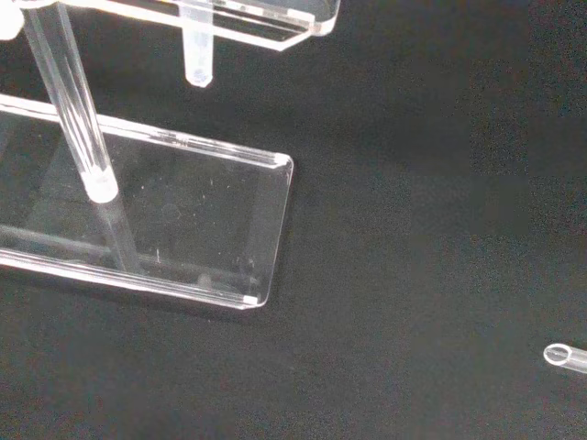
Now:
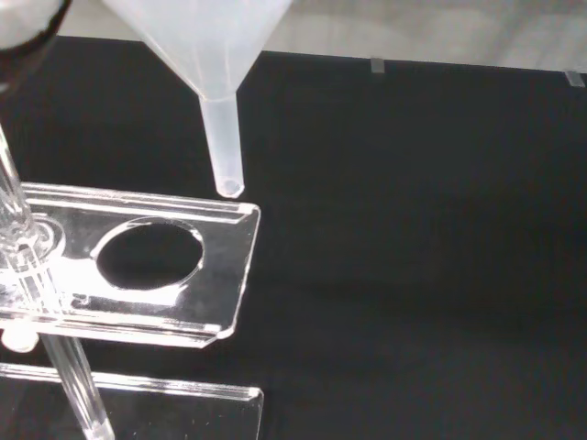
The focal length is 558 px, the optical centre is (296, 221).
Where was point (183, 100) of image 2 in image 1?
out of view
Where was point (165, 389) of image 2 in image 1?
[176, 143]
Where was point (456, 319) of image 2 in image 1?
[521, 106]
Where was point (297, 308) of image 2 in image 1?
[336, 71]
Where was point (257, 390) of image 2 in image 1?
[285, 158]
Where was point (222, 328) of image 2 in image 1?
[318, 18]
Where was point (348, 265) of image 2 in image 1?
[401, 27]
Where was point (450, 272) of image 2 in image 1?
[522, 51]
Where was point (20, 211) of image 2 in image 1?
out of view
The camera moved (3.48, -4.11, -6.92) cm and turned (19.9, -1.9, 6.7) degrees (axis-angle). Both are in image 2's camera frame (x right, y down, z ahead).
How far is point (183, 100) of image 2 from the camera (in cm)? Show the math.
Match in image 1: out of view, so can't triangulate
Depth ~ 69.3 cm
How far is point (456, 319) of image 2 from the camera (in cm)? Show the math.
Match in image 1: (521, 106)
Lens distortion: small
With the camera's turn undone = (521, 106) rotated by (-19.9, 1.9, -6.7) degrees = (535, 275)
Shift in x = 535 - 456 = 79 px
Pixels from centre = 535 - 296 = 239 px
Depth = (focal length * move right - pixels from centre * move ahead) / shift = (558 * 3.48 - 239 * (-6.92)) / 79 = (1941.84 - (-1653.88)) / 79 = 3595.72 / 79 = 45.5 cm
